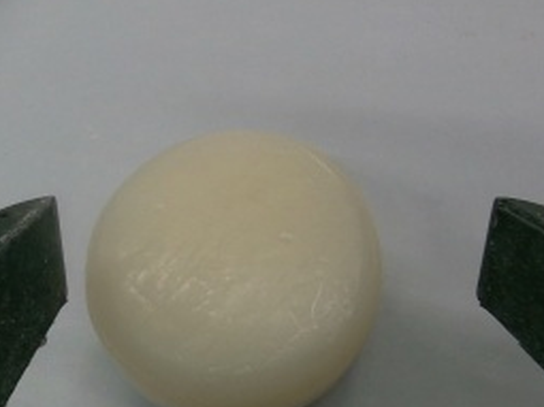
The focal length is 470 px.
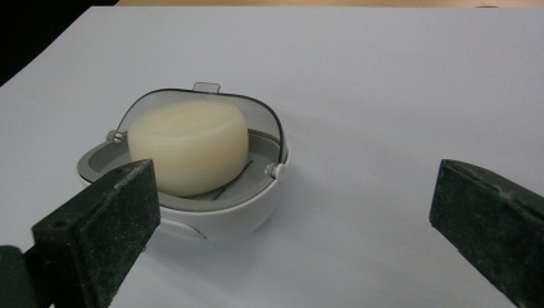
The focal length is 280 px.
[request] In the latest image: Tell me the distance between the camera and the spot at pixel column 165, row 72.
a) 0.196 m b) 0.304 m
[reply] b
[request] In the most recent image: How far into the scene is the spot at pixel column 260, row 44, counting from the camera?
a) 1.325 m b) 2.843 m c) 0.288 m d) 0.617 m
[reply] c
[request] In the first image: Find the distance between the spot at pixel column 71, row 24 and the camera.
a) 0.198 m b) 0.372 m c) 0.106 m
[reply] a
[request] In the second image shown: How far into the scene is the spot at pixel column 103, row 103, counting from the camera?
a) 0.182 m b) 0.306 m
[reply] b
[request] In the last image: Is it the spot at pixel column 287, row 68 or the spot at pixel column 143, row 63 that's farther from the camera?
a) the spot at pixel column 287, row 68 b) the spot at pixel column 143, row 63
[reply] b
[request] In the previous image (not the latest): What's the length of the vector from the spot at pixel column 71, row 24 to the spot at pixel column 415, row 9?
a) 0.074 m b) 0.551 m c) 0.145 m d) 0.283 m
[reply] c
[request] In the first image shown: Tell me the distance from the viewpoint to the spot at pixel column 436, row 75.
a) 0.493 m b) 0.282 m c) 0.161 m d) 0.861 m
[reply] c
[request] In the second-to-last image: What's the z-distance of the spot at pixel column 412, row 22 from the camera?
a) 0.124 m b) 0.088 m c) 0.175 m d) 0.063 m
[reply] c
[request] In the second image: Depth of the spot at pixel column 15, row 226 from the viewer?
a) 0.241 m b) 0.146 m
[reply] a
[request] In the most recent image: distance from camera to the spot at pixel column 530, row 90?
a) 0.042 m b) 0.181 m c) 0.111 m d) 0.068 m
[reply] b
